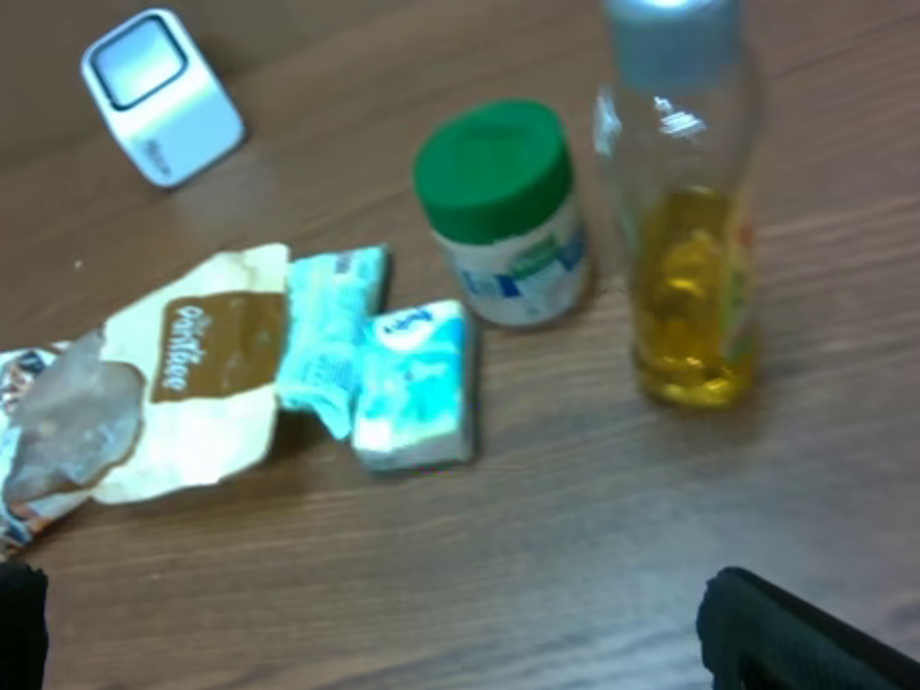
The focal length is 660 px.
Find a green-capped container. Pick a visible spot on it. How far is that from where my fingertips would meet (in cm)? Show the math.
Where the fingertips would meet: at (389, 599), depth ~ 9.5 cm
Green-capped container: at (492, 163), depth ~ 26.4 cm
Ahead = object depth - fingertip depth = 26.4 - 9.5 = 16.9 cm
Right of the fingertips ~ 4.1 cm
Down from the fingertips ~ -11.4 cm
Distance = sqrt(ahead**2 + right**2 + down**2) = sqrt(16.9**2 + 4.1**2 + (-11.4)**2) = 20.8 cm
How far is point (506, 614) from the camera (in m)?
0.243
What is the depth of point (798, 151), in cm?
31.5
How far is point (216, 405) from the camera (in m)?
0.308
